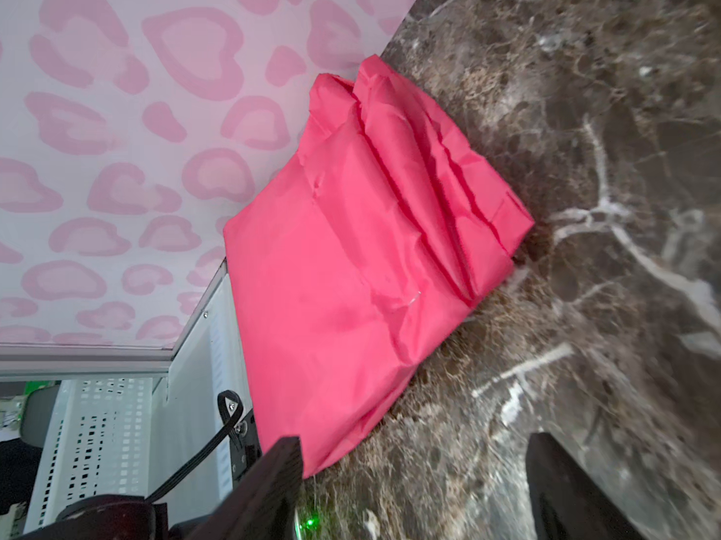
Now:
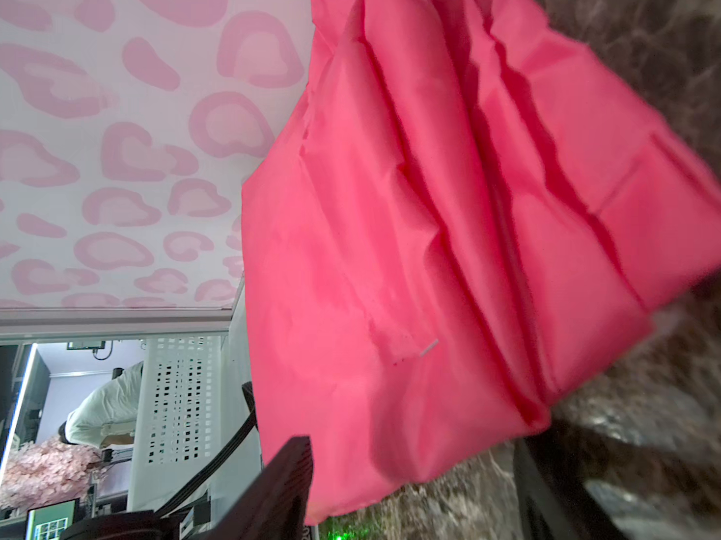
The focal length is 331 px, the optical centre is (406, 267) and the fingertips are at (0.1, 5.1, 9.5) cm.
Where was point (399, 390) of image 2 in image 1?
[397, 325]
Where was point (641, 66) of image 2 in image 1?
[508, 167]
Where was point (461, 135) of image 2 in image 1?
[429, 190]
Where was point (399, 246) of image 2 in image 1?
[397, 245]
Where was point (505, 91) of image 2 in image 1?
[451, 172]
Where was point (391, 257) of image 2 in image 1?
[390, 252]
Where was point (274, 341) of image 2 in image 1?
[269, 331]
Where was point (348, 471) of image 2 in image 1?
[360, 382]
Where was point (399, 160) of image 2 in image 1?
[396, 201]
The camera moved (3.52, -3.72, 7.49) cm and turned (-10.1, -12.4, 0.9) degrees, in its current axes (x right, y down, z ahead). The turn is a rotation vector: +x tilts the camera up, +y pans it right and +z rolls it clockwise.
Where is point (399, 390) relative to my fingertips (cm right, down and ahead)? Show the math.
In image 1: (397, 325)
Lens distortion: small
With the camera's turn undone = (397, 325) rotated by (10.1, 12.4, -0.9) degrees = (470, 266)
Parallax in y = 266 - 390 = -124 px
Pixels from centre = 266 - 267 = -1 px
Depth = (focal length × move down - pixels from centre × move ahead) / parallax = (331 × (-3.72) - (-1) × 7.49) / (-124) = (-1231.32 - (-7.49)) / (-124) = -1223.83 / (-124) = 9.9 cm
Right of the camera ≈ -0.2 cm
Down from the camera ≈ 3.4 cm
From the fingertips = (right, down, depth) - fingertips = (-0.2, 3.4, 9.9) - (0.1, 5.1, 9.5) = (-0.3, -1.7, 0.4) cm
Between the fingers? maybe
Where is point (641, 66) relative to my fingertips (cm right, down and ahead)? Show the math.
In image 1: (508, 167)
Lens distortion: small
With the camera's turn undone = (508, 167) rotated by (10.1, 12.4, -0.9) degrees = (603, 82)
Parallax in x = 603 - 641 = -38 px
Pixels from centre = 603 - 406 = 197 px
Depth = (focal length × move right - pixels from centre × move ahead) / parallax = (331 × 3.52 - 197 × 7.49) / (-38) = (1165.12 - 1475.53) / (-38) = -310.41 / (-38) = 8.2 cm
Right of the camera ≈ 5.8 cm
Down from the camera ≈ -4.6 cm
From the fingertips = (right, down, depth) - fingertips = (5.8, -4.6, 8.2) - (0.1, 5.1, 9.5) = (5.7, -9.7, -1.3) cm
Between the fingers? no
